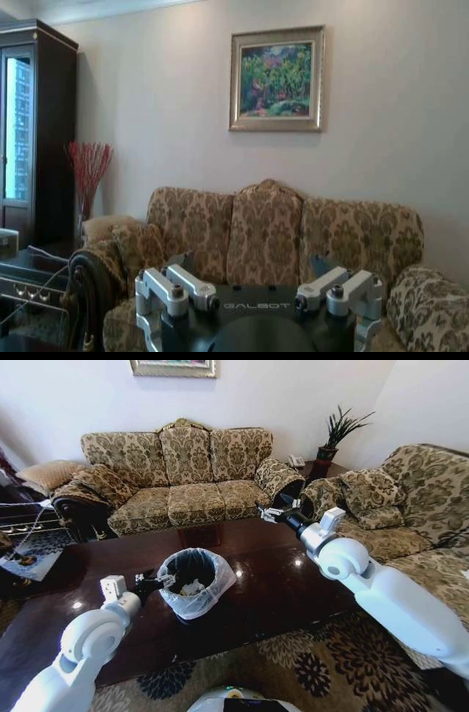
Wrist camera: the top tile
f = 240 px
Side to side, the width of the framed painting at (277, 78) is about 0.80 meters.
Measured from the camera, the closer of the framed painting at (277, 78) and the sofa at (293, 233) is the sofa.
